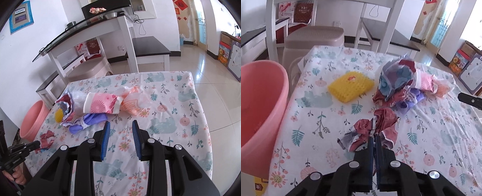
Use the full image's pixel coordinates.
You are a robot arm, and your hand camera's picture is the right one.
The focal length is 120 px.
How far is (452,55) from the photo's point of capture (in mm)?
1918

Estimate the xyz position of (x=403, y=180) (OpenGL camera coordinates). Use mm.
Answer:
(23, -46, -55)

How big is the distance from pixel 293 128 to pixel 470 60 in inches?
101.28

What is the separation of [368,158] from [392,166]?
2.0 cm

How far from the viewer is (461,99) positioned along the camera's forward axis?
19.0cm

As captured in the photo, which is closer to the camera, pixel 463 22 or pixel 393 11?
pixel 393 11

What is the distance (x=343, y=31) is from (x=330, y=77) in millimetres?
435

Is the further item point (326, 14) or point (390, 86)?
point (326, 14)

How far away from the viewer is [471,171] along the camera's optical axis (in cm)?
13.9

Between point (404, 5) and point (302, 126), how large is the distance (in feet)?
6.22

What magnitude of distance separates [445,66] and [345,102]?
8.874ft

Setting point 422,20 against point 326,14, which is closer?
point 326,14

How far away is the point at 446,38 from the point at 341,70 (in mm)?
2740

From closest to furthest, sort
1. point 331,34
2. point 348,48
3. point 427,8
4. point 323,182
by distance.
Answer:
point 323,182 < point 348,48 < point 331,34 < point 427,8

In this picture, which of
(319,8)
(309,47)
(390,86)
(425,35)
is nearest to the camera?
(390,86)

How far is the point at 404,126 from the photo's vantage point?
201mm

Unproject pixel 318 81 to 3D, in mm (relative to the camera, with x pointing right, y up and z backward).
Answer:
(-87, 33, -237)

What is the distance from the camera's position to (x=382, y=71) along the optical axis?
0.665 feet

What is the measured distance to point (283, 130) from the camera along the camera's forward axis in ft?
0.48

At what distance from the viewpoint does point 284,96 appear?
0.15 metres

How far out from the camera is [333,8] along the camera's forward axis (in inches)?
52.30

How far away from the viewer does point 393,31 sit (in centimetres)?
53.8

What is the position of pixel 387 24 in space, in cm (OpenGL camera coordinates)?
(11.4, 36.0, -52.0)
